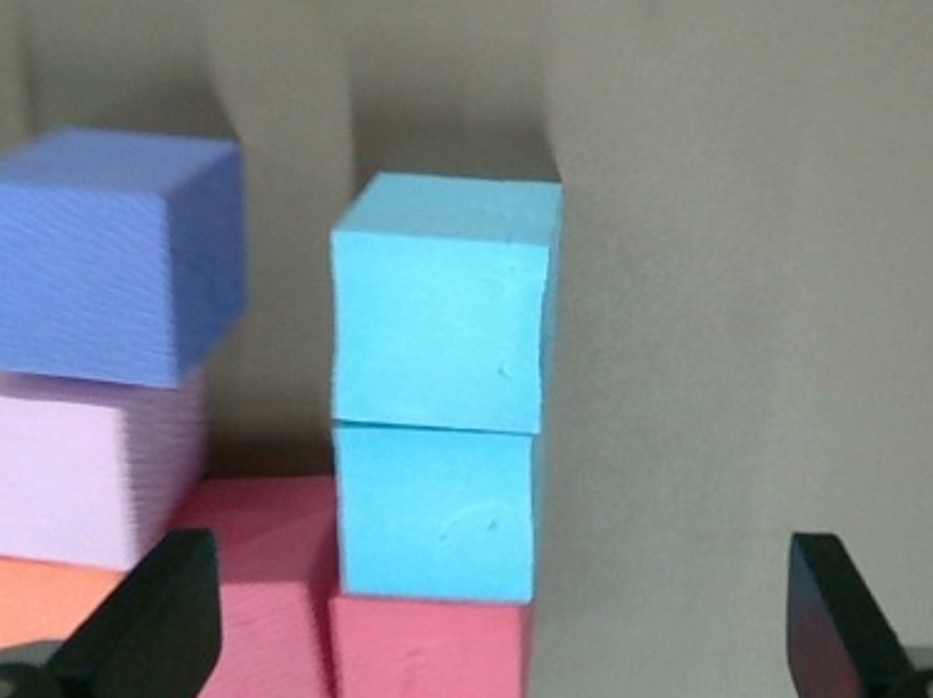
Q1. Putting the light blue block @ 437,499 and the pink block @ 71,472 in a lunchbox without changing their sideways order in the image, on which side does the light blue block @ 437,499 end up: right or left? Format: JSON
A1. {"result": "right"}

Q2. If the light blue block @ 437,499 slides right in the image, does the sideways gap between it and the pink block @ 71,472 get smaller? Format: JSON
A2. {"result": "no"}

